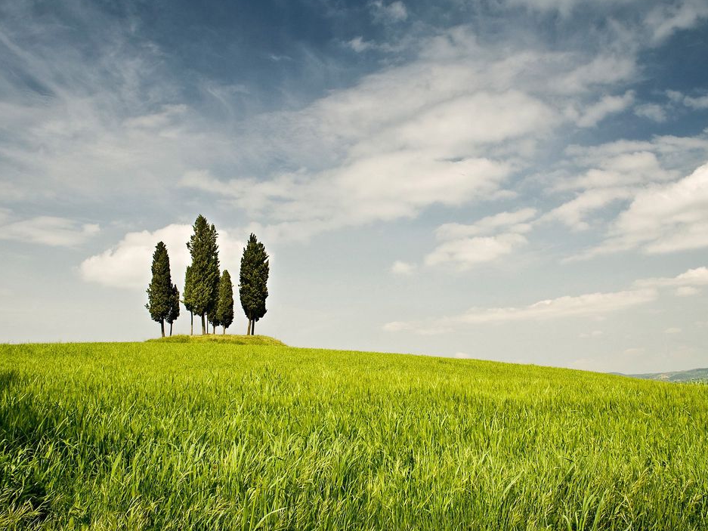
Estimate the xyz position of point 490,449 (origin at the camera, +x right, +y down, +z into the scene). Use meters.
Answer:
(1.12, 1.51, 3.52)

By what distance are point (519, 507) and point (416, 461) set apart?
0.98 m

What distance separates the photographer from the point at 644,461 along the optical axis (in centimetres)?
318

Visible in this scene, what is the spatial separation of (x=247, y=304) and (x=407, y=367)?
50222 mm

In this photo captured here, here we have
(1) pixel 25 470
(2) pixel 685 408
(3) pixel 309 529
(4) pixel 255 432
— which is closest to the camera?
(3) pixel 309 529

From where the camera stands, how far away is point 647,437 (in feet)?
13.6

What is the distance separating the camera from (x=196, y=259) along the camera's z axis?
59630mm

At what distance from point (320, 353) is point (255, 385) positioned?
43.5 feet

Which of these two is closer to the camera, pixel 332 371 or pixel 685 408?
pixel 685 408

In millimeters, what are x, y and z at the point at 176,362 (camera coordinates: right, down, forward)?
(-4582, 2580, 12040)

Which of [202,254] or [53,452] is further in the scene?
[202,254]

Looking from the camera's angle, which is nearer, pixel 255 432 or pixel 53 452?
pixel 53 452

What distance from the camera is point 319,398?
5.53 m

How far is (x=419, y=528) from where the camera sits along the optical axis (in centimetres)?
231

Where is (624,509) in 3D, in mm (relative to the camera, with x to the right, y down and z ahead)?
(1582, 1432, 2432)

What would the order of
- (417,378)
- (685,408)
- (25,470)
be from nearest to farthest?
(25,470) → (685,408) → (417,378)

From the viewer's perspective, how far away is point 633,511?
240 centimetres

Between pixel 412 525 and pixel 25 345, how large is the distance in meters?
21.9

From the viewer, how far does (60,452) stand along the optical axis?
315cm

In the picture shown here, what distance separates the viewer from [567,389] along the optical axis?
7784 millimetres

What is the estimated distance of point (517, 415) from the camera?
5.00m

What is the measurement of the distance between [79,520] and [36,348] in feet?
59.7

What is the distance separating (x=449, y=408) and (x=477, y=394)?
3.97 ft
